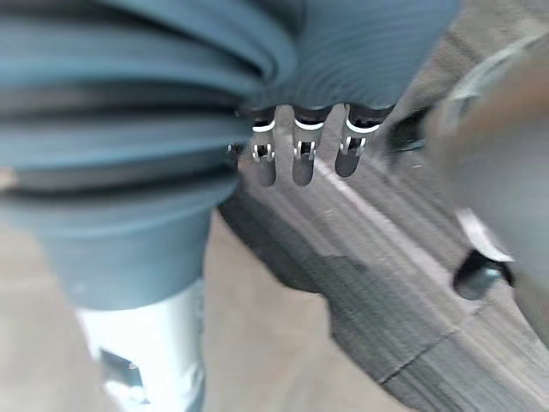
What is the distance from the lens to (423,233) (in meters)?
0.568

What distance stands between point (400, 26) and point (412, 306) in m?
0.647

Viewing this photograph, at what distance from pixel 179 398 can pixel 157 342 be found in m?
0.028

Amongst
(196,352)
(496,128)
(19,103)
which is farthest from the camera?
(496,128)

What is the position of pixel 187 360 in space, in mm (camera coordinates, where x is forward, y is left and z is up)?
(85, 26, -47)

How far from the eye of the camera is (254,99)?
7.8 centimetres

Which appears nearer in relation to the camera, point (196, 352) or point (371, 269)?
point (196, 352)

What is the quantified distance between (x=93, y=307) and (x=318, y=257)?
0.606 metres

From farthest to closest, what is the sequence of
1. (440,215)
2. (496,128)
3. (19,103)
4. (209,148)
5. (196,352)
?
(440,215) → (496,128) → (196,352) → (209,148) → (19,103)

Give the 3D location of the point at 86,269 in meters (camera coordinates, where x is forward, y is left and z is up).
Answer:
(0.063, 0.044, -0.013)

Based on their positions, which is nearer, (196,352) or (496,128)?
(196,352)

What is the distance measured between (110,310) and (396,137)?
2.047 feet

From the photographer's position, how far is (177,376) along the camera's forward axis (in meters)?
0.083

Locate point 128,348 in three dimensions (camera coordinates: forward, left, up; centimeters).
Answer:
(7.5, 4.0, -3.8)

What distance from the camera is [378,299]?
0.605 m

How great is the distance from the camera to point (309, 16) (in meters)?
0.058

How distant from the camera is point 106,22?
39mm

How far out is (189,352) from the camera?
0.279 feet

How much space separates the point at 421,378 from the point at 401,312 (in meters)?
0.157

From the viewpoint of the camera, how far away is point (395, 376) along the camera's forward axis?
60.4 centimetres

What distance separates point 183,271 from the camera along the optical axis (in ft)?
0.239

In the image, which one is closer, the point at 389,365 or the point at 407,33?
the point at 407,33

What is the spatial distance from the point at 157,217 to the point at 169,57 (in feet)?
0.106
